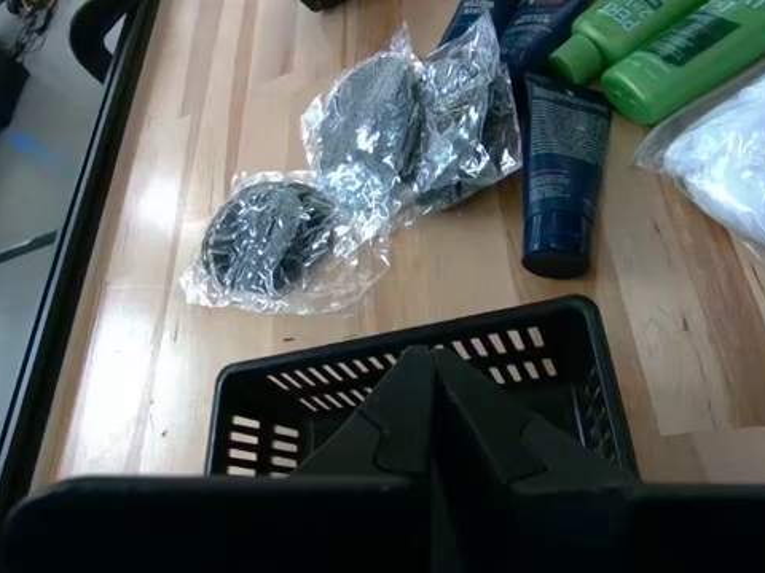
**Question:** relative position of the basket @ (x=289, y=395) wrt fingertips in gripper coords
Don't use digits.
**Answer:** Five centimetres left, then seven centimetres down, then eleven centimetres forward

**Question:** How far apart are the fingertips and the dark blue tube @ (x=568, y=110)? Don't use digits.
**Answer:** Eighteen centimetres

